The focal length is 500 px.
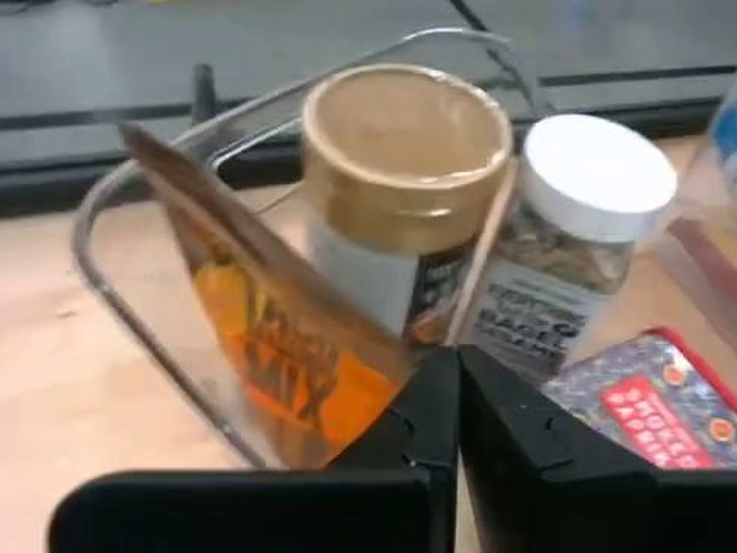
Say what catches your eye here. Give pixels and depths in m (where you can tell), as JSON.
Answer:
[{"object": "white-lidded jar", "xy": [596, 162], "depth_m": 0.137}, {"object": "gold-lidded jar", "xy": [406, 131], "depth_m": 0.134}, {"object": "clear bin", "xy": [152, 307]}]

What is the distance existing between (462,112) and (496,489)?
0.335 ft

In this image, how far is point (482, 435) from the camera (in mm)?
79

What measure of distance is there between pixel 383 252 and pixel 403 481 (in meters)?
0.097

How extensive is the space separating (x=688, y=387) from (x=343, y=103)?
0.491ft

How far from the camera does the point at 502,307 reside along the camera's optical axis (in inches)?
5.69

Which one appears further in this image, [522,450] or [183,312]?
[183,312]

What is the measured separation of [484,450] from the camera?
0.078 m

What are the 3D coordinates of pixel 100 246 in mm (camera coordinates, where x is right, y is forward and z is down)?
(-128, 251, -14)

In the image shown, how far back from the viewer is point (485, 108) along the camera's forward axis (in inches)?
5.43

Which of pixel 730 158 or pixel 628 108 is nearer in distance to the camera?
pixel 730 158

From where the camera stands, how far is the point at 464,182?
0.122m

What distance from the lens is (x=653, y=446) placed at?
0.151 metres

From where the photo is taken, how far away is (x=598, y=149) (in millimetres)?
140

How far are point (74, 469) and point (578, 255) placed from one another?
18.6 centimetres

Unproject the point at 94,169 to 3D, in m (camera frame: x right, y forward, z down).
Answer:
(-0.145, 0.279, -0.057)

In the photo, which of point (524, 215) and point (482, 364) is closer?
point (482, 364)

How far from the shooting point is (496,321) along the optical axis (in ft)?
0.489
